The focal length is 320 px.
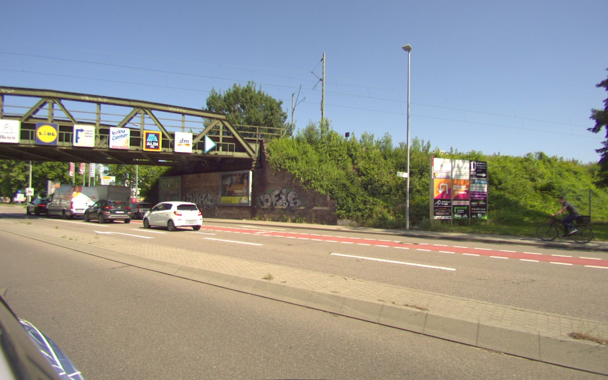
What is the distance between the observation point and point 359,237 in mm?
14559

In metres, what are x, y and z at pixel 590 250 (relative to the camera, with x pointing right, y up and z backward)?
(10.19, -2.09, -11.05)

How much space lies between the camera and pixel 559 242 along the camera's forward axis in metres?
12.6

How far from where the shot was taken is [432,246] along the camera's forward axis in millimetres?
11204

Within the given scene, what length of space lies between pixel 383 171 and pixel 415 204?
6.42m

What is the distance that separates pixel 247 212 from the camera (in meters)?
25.7

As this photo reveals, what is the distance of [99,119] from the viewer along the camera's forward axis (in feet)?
76.1

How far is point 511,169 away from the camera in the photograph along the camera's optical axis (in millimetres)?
29643

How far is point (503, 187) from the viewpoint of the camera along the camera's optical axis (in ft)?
86.8

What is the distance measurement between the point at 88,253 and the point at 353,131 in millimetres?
23076

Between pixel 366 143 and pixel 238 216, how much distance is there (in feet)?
40.9

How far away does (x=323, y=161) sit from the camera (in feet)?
78.6

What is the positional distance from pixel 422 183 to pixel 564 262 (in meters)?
17.1

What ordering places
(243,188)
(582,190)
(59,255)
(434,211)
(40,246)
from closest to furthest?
1. (59,255)
2. (40,246)
3. (434,211)
4. (243,188)
5. (582,190)

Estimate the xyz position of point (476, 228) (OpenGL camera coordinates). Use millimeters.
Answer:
(9468, -2069, -16881)

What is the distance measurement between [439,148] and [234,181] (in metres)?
18.2

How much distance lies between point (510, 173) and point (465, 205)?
49.4 feet

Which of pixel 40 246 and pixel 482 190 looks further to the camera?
pixel 482 190

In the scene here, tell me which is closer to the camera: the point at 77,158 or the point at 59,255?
the point at 59,255

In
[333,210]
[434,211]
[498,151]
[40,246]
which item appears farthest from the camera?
[498,151]

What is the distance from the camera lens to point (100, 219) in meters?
20.4

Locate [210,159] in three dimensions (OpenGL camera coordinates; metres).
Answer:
(-8.28, 2.67, -29.49)

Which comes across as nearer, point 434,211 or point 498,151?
point 434,211
